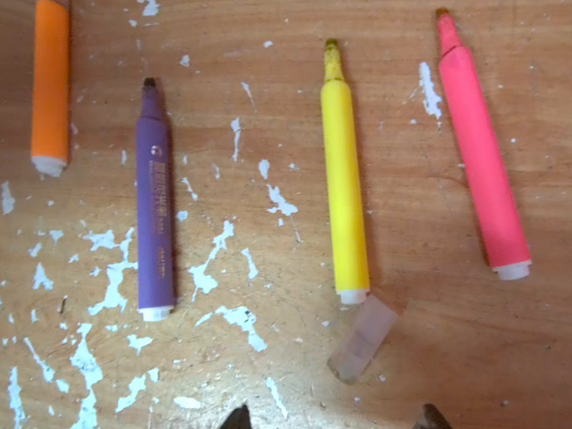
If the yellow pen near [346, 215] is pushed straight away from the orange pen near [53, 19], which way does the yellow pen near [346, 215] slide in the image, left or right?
right
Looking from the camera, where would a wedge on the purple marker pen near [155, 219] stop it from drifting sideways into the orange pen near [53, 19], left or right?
left
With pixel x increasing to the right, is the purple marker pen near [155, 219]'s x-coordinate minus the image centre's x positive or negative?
negative
